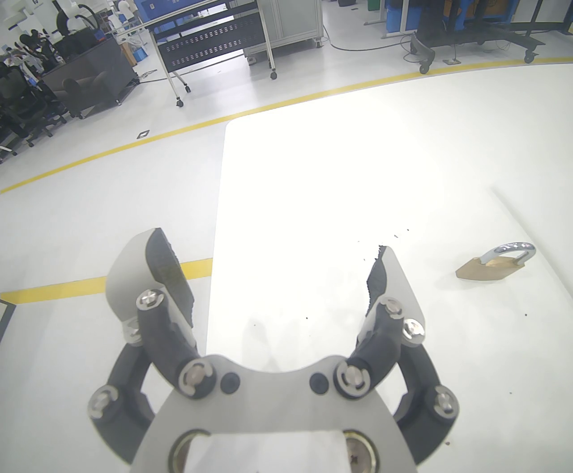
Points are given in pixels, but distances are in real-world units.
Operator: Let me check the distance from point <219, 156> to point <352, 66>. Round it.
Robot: 1.6 meters
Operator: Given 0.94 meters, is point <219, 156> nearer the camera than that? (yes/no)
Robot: no
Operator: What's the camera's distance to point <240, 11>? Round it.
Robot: 1.8 meters
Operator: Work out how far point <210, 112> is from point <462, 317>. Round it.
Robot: 2.5 meters
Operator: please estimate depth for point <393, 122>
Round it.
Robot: 0.4 meters
